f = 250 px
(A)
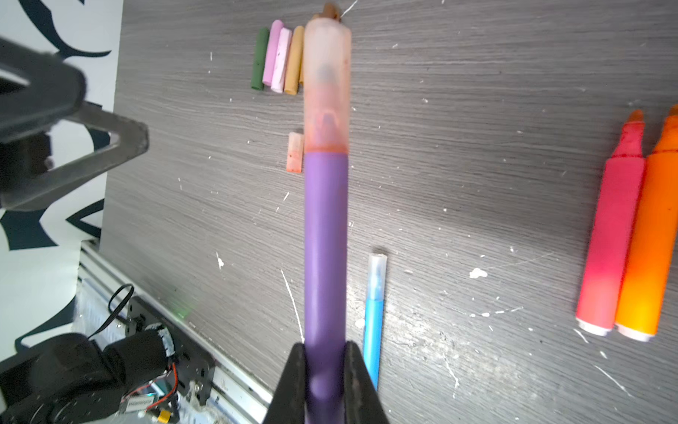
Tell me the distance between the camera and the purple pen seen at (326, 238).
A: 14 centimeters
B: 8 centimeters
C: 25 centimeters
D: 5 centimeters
B
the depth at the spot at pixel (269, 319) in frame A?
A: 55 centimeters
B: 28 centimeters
B
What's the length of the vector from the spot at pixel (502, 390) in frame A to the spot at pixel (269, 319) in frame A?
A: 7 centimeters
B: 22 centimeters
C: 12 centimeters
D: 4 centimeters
B
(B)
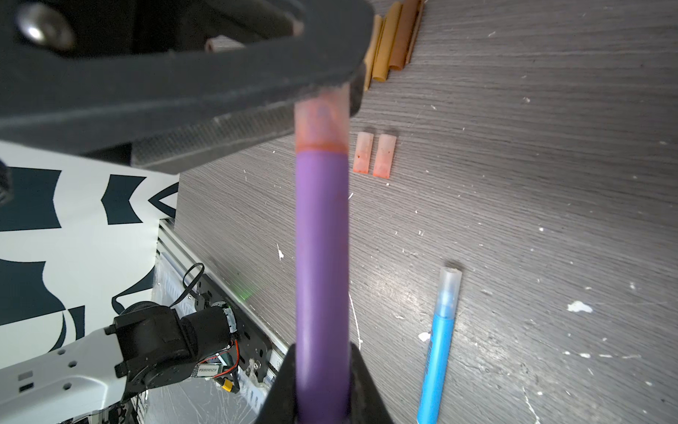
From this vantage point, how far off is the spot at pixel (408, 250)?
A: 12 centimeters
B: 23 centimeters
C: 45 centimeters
B
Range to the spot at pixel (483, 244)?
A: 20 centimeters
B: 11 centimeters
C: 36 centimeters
A
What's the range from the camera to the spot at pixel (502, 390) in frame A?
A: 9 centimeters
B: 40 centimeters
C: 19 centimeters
C
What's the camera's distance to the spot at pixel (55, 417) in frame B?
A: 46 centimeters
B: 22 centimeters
B
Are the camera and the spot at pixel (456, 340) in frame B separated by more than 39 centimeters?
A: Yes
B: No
B
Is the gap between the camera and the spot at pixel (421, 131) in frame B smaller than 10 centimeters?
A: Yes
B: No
B
